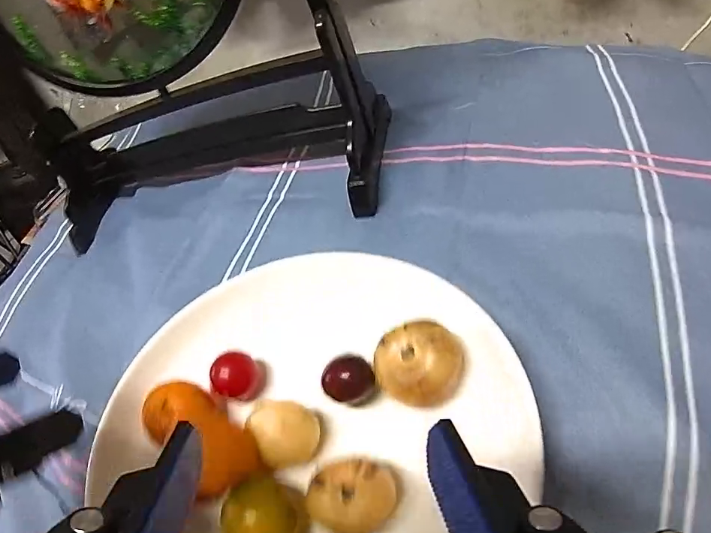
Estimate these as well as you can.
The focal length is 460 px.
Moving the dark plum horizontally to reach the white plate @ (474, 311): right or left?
right
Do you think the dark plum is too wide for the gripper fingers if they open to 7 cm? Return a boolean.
false
